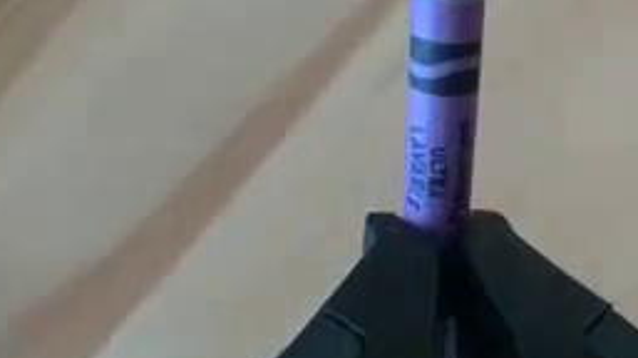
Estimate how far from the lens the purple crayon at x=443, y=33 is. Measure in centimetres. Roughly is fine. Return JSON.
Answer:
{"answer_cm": 9}
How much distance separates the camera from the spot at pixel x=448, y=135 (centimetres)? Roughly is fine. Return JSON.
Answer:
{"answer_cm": 9}
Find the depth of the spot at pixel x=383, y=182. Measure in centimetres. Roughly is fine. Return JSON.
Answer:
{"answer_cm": 19}
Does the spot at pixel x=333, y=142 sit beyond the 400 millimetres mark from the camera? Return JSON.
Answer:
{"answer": false}
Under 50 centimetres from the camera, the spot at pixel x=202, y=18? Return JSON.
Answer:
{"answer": true}
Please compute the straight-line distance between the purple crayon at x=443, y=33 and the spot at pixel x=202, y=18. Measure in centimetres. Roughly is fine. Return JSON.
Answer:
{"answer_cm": 11}
